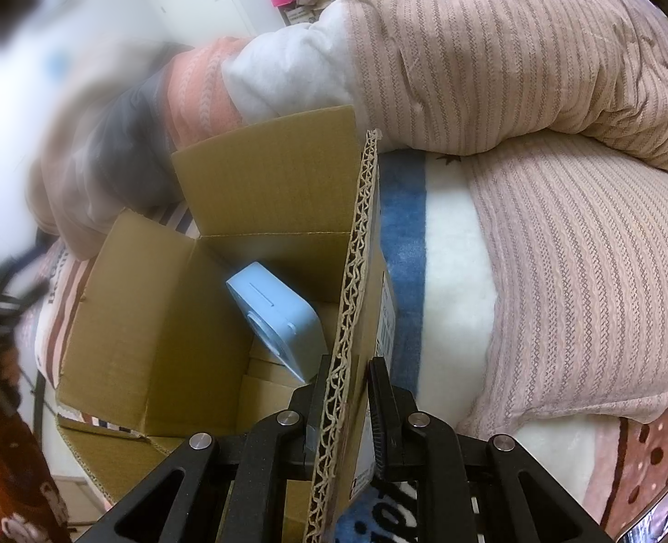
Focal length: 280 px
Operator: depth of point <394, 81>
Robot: About 195 millimetres
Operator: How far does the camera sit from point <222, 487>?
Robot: About 57 millimetres
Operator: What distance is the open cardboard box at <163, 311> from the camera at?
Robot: About 174 millimetres
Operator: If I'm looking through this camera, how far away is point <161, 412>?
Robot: About 154 millimetres
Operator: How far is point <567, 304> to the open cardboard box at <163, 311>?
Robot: About 263 millimetres
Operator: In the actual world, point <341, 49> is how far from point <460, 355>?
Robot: About 268 millimetres
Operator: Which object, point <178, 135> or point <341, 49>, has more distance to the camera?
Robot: Point <178, 135>
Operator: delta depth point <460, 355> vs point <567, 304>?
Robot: About 74 millimetres
